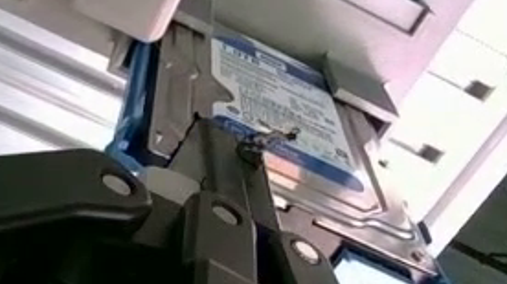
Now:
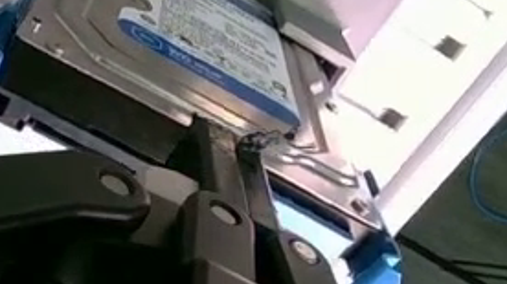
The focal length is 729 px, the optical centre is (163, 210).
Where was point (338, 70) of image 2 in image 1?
[385, 125]
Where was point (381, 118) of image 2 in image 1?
[420, 153]
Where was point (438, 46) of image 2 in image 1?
[468, 89]
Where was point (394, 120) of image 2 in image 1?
[432, 154]
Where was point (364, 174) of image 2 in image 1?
[418, 226]
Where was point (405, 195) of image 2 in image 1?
[447, 217]
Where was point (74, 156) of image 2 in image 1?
on the gripper
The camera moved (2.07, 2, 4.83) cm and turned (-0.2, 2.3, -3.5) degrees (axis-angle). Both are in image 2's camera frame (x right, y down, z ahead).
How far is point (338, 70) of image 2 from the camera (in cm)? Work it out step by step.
Match in image 1: (385, 125)
Lens distortion: small
Corrected for the turn = (385, 125) rotated by (0.2, -2.3, 3.5) degrees = (358, 136)
Parallax in y = 136 - 70 = 66 px
Pixels from centre = 136 - 210 = -74 px
Depth = (focal length * move down - pixels from centre * move ahead) / parallax = (729 * 2 - (-74) * 4.83) / 66 = (1458 - (-357.42)) / 66 = 1815.42 / 66 = 27.5 cm
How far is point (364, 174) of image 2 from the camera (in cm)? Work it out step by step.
Match in image 1: (418, 226)
Lens distortion: small
Corrected for the turn = (418, 226) rotated by (0.2, -2.3, 3.5) degrees = (384, 238)
Parallax in y = 238 - 174 = 64 px
Pixels from centre = 238 - 210 = 28 px
Depth = (focal length * move down - pixels from centre * move ahead) / parallax = (729 * 2 - 28 * 4.83) / 64 = (1458 - 135.24) / 64 = 1322.76 / 64 = 20.7 cm
